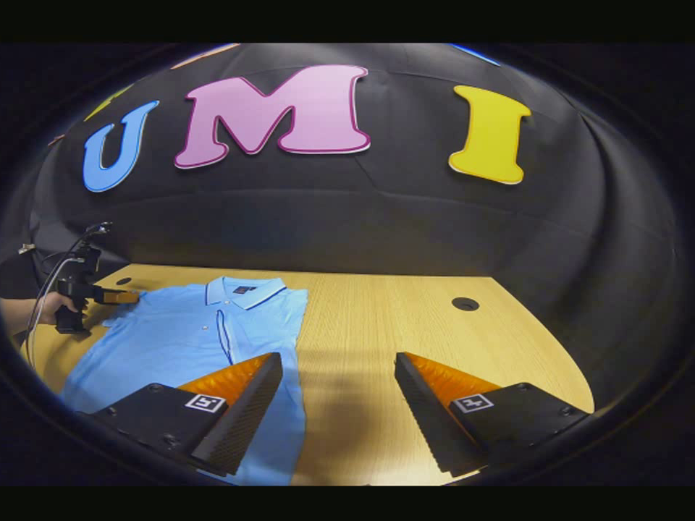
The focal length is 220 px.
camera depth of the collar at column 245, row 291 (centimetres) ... 42.1
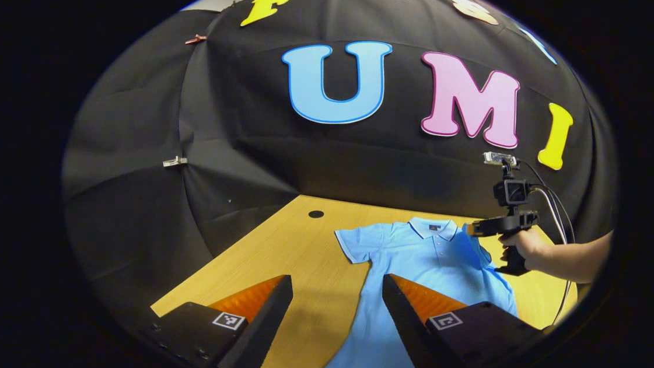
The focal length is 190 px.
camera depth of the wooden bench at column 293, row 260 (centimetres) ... 40.1
